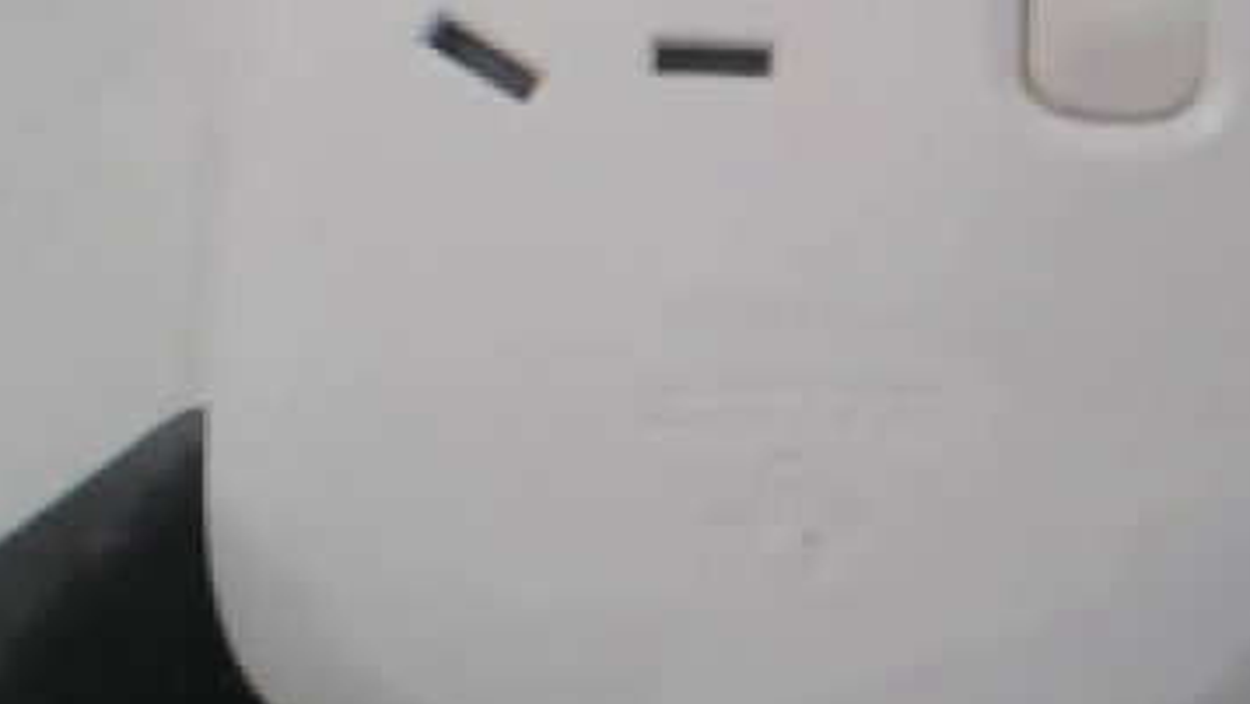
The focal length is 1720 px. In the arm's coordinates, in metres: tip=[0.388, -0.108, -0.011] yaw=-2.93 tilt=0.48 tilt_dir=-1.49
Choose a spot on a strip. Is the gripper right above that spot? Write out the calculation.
Strip: at (793, 253)
Spot straight below the gripper: (791, 598)
Error right in the image ≈ -0.001 m
Error up in the image ≈ 0.023 m
Image right, in the arm's axes = (cos(yaw), sin(yaw)) = (cos(-2.93), sin(-2.93)) = (-0.978, -0.210)
Image up, in the arm's axes = (-sin(yaw), cos(yaw)) = (0.210, -0.978)
Move = error right × image right + error up × image up = -0.001 × (-0.978, -0.210) + 0.023 × (0.210, -0.978) = (0.006, -0.022) m
Goal = tip + move = (0.388, -0.108) + (0.006, -0.022) = (0.394, -0.130) m
Distance to move = √(0.006² + (-0.022)²) = 0.023 m
Lined up (within 0.02 m)? 0.023 ≥ 0.02, so no
